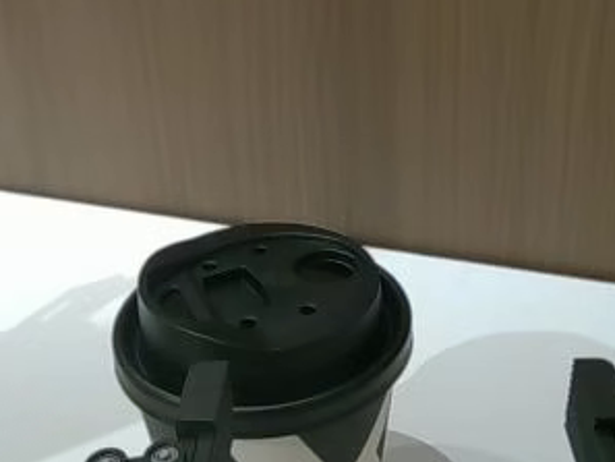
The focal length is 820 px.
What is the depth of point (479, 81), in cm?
41.3
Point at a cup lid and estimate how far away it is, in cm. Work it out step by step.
Position in the image: (288, 303)
Endpoints: (114, 330), (408, 330)
Size in the image = 408 - 114 = 294 px
Physical size ≈ 8.7 cm
Distance = focal length * physical size / size in the image = 820 * 8.7 / 294 = 24.3 cm
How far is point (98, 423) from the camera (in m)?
0.348
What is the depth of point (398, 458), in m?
0.327
